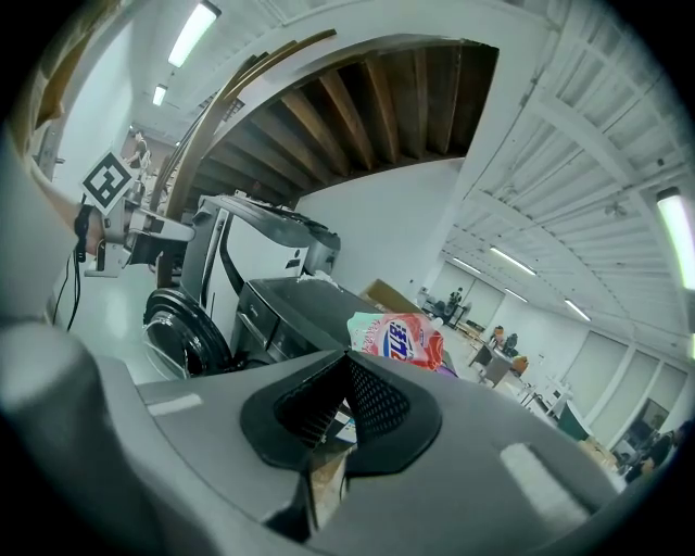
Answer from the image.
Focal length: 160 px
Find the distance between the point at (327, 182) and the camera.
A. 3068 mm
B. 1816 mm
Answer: B
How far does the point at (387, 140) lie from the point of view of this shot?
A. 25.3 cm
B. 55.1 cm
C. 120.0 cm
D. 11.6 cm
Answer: C
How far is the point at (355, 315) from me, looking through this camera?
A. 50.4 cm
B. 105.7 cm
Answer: A
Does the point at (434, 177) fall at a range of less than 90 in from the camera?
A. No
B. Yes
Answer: B
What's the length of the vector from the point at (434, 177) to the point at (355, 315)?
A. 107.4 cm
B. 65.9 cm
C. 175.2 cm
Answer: C
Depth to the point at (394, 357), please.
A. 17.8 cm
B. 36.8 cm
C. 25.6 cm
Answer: B
